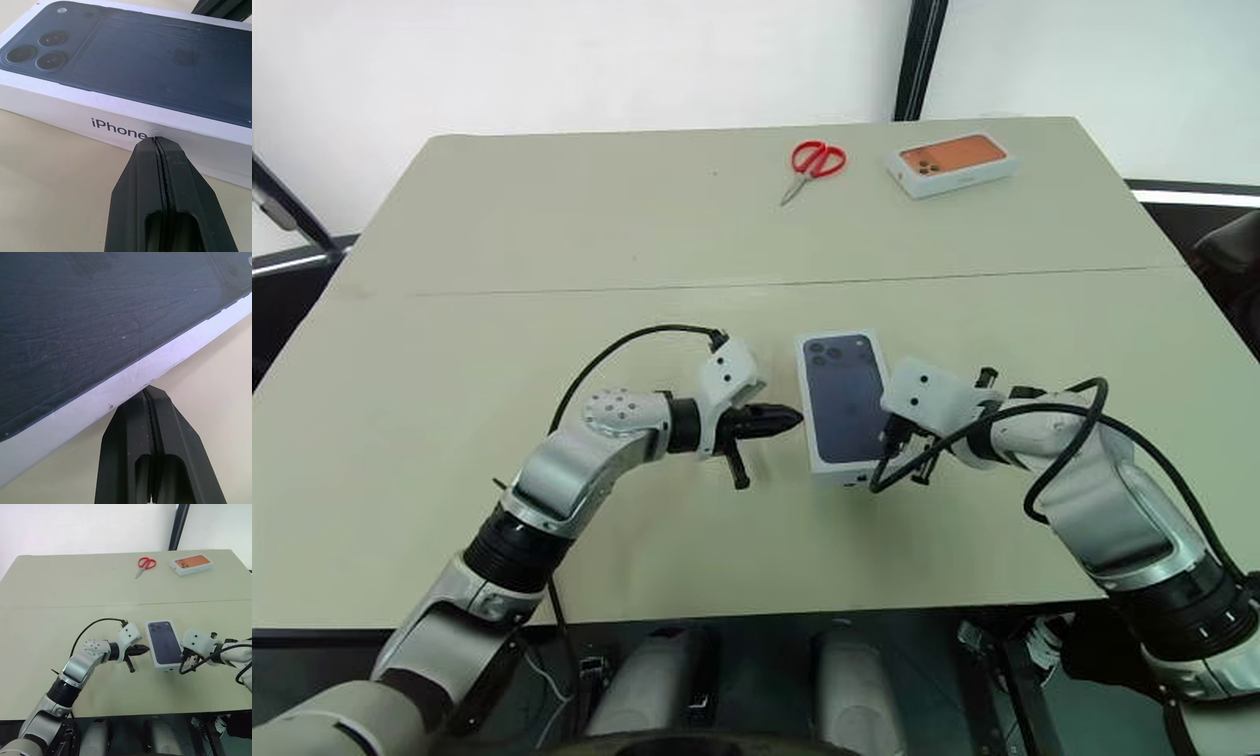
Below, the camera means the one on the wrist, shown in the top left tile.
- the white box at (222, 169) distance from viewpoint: 0.106 m
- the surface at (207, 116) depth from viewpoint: 0.090 m
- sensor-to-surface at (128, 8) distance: 0.142 m
